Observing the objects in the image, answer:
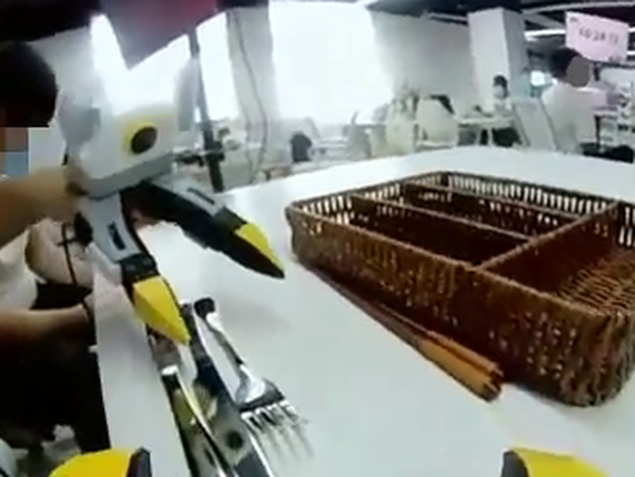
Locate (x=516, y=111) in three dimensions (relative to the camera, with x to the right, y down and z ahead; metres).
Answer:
(1.077, -0.725, 1.949)

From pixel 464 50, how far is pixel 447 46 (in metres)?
0.304

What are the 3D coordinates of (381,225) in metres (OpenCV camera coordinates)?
(0.066, -0.015, 0.418)

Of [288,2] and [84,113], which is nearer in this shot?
[84,113]

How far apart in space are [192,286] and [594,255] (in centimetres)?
38.0

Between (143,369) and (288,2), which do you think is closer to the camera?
(143,369)

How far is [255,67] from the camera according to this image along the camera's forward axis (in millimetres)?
3847

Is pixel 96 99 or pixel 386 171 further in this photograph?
pixel 386 171

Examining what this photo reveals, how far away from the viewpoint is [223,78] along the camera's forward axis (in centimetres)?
372.7

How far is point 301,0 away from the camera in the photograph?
3922 mm

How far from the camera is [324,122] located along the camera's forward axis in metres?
4.101

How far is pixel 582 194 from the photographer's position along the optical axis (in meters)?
0.358

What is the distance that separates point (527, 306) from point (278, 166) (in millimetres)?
3312

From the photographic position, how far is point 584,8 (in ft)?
11.297

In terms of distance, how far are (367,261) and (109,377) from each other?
207 mm

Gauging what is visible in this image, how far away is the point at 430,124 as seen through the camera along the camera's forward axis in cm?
338.8

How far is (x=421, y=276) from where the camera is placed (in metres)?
0.251
